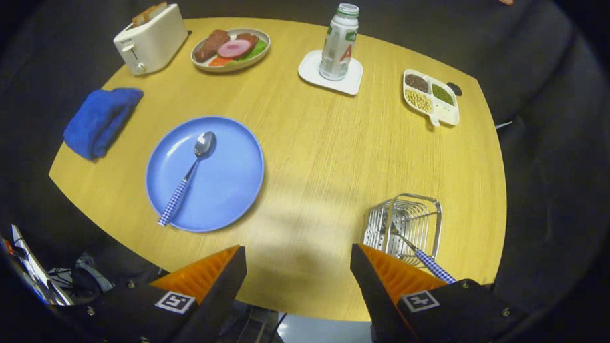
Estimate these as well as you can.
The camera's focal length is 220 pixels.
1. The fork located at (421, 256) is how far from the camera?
approx. 20.8 cm
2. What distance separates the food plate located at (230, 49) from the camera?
approx. 42.2 cm
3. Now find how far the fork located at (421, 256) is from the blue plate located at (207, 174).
approx. 32.7 cm
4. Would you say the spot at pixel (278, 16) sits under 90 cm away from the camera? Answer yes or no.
yes
